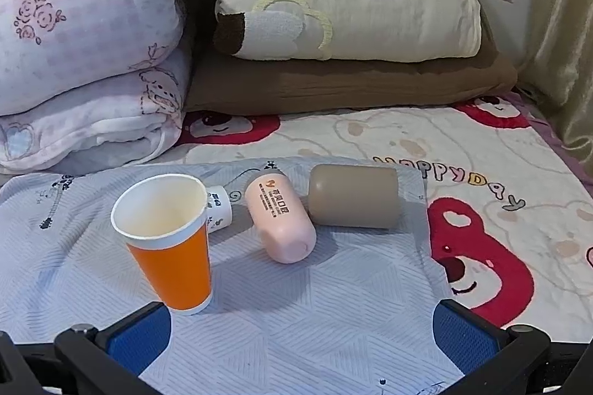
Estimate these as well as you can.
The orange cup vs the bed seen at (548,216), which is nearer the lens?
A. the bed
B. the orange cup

B

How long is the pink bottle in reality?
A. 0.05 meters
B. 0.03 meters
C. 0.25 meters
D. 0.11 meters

D

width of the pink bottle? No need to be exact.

0.06 meters

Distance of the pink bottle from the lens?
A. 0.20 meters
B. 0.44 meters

B

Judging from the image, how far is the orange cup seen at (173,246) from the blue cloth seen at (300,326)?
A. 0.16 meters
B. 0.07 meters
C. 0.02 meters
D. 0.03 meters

A

